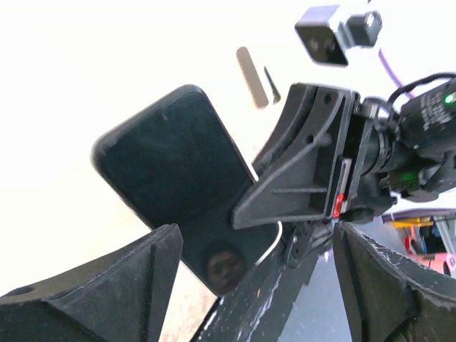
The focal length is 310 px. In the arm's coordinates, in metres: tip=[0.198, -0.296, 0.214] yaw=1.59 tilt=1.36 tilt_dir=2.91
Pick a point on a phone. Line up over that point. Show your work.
Phone: at (168, 159)
Where the gripper would land: (88, 266)
Gap right in the picture ≈ -0.026 m (measured parallel to the ground, though from here the point appears right of the landing spot)
Gap up in the picture ≈ 0.042 m
Picture right, in the arm's axes = (cos(yaw), sin(yaw)) = (cos(1.59), sin(1.59)) = (-0.019, 1.000)
Picture up, in the arm's axes = (-sin(yaw), cos(yaw)) = (-1.000, -0.019)
Move = gap right · picture right + gap up · picture up = -0.026 · (-0.019, 1.000) + 0.042 · (-1.000, -0.019) = (-0.042, -0.027) m
Goal = tip + move = (0.198, -0.296) + (-0.042, -0.027) = (0.156, -0.323) m
Length of the move = √((-0.042)² + (-0.027)²) = 0.050 m
Lined up before moving (within 0.02 m)? 0.050 ≥ 0.02, so no
